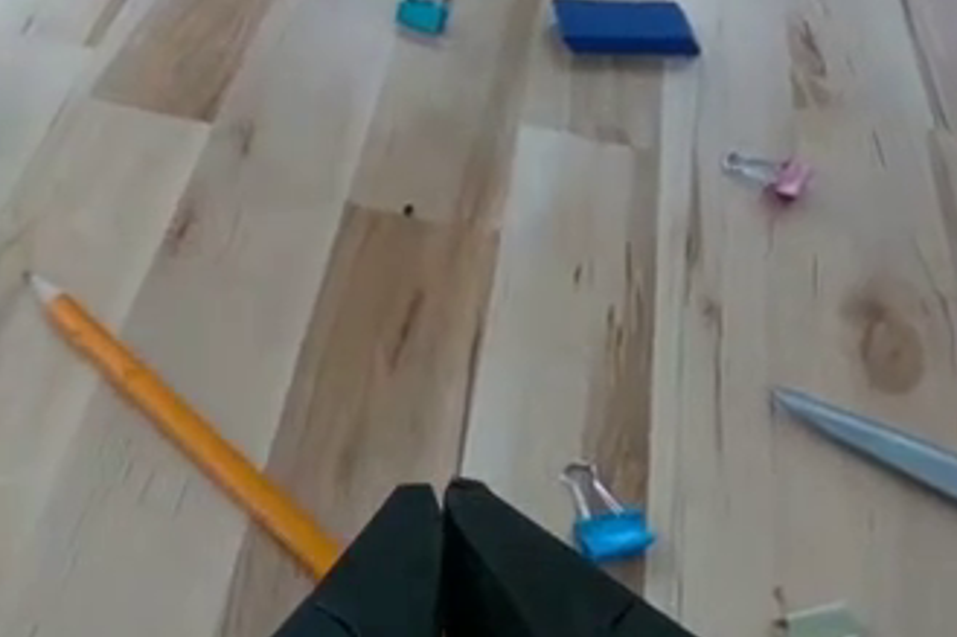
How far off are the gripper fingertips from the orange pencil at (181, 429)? 11.2 cm in a straight line.
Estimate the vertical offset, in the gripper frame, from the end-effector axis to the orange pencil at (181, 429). You'd move 2.9 cm down.
